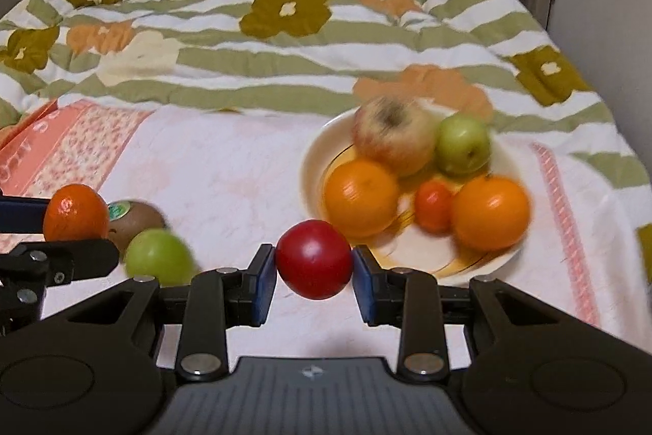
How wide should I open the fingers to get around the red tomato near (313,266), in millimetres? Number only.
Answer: 30
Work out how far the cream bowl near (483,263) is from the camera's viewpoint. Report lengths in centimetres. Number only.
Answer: 24.8
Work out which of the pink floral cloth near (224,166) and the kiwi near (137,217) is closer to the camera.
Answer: kiwi
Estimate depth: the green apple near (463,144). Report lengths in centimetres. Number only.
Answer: 30.7
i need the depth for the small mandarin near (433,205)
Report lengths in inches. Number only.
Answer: 10.9
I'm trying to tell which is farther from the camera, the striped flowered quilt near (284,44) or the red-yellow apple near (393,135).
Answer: striped flowered quilt
